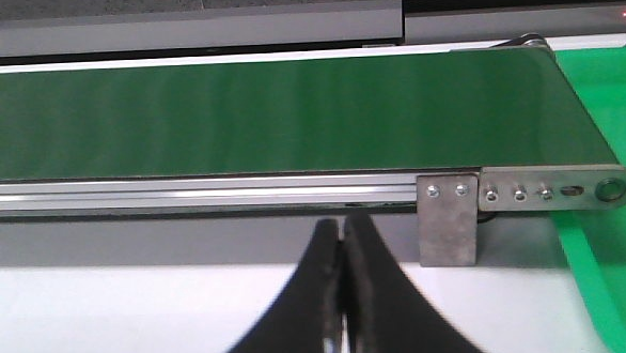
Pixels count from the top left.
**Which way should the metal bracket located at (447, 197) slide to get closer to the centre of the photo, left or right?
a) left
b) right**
a) left

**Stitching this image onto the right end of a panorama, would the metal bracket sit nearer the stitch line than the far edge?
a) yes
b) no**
b) no

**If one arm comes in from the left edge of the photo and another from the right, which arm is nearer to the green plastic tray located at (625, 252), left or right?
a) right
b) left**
a) right

